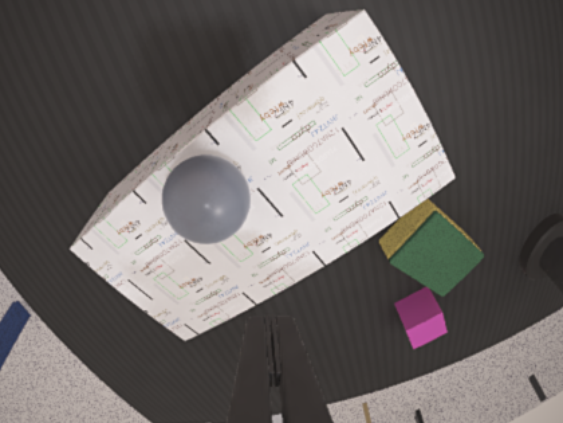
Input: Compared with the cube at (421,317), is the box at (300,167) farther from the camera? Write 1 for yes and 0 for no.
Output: 0
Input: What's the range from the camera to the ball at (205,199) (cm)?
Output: 13.8 centimeters.
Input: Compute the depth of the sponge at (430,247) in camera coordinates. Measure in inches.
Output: 11.1 inches.
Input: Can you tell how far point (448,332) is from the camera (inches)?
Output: 16.2 inches.
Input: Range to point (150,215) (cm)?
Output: 18.5 centimeters.
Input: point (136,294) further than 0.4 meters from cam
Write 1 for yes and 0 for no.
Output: 0
